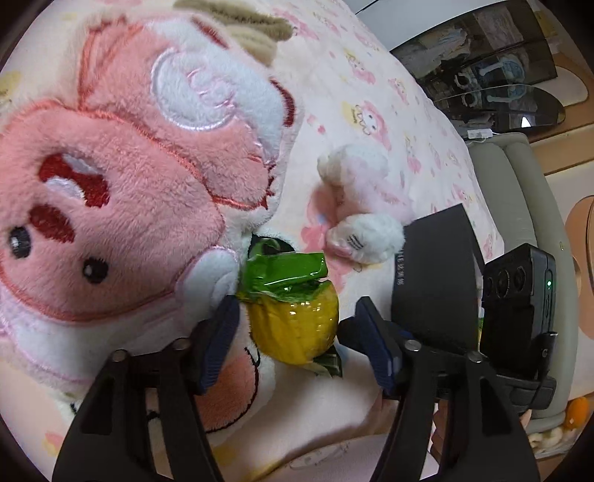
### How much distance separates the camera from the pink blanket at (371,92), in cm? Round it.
~33 centimeters

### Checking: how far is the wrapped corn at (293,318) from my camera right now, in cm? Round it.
~12 centimeters

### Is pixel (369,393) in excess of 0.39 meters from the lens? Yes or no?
no

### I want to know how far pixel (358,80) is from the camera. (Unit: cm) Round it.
~31 centimeters

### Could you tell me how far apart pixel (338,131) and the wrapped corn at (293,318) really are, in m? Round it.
~0.21 meters

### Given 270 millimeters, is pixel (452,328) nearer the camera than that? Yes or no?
yes

